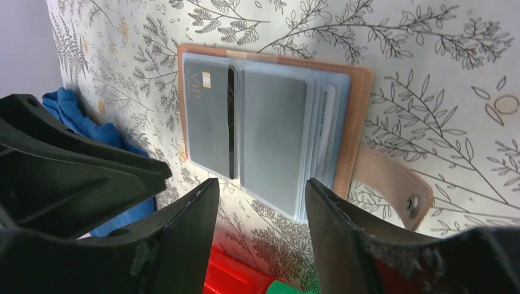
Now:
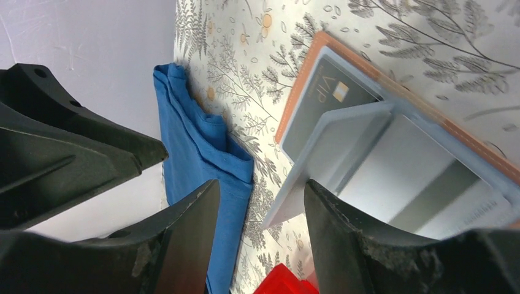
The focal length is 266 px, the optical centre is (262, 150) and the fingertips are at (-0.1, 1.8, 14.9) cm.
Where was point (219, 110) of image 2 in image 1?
[112, 120]
